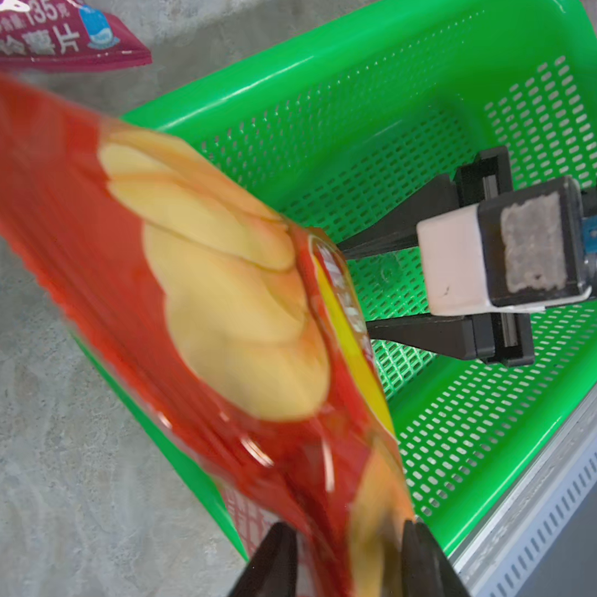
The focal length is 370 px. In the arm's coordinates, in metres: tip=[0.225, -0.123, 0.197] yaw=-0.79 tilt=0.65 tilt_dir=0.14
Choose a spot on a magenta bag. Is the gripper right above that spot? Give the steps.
Magenta bag: pixel (18, 23)
Spot straight below the gripper: (352, 533)
Gap right in the image ≈ -0.105 m
Gap up in the image ≈ 0.173 m
Image right, in the arm's axes = (cos(yaw), sin(yaw)) = (cos(-0.79), sin(-0.79)) = (0.704, -0.710)
Image up, in the arm's axes = (-sin(yaw), cos(yaw)) = (0.710, 0.704)
Move = gap right × image right + gap up × image up = -0.105 × (0.704, -0.710) + 0.173 × (0.710, 0.704) = (0.049, 0.196) m
Goal = tip + move = (0.225, -0.123) + (0.049, 0.196) = (0.274, 0.073) m
Length of the move = √(0.049² + 0.196²) = 0.202 m
Lined up (within 0.02 m)? 0.202 ≥ 0.02, so no
